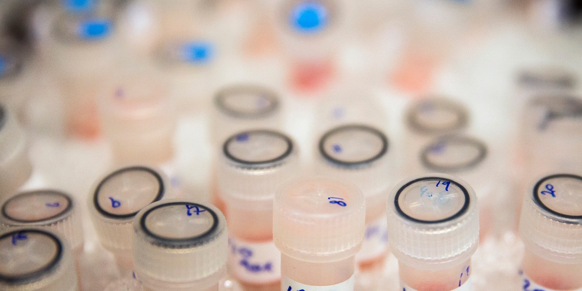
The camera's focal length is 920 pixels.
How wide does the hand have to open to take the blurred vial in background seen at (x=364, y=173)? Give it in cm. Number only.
1.3
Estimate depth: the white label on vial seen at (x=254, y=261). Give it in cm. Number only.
14.4
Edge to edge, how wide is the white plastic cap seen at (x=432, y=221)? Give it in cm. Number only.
1.3
